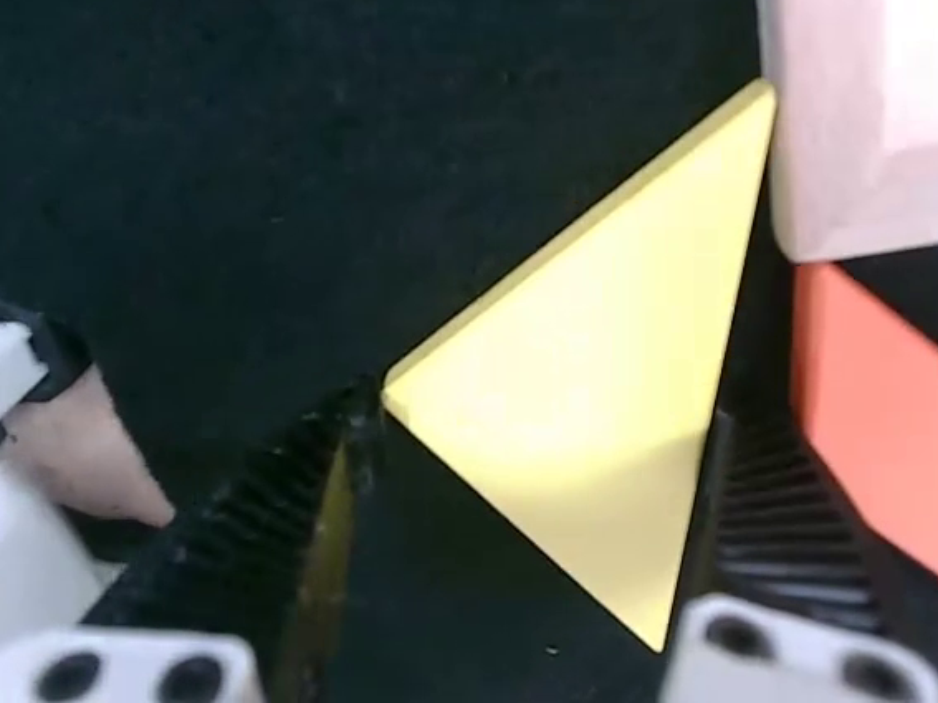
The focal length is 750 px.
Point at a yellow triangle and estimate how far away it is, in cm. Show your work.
Pixel: (561, 396)
Edge pixels: (461, 313), (720, 368)
Apparent size = sqrt((720 - 461)^2 + (368 - 313)^2) = 265 px
Real size ≈ 3.9 cm
Distance from the camera = focal length * real size / apparent size = 750 * 3.9 / 265 = 11.0 cm
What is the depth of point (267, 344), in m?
0.117
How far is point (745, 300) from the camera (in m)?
0.107
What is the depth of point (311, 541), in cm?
9.2
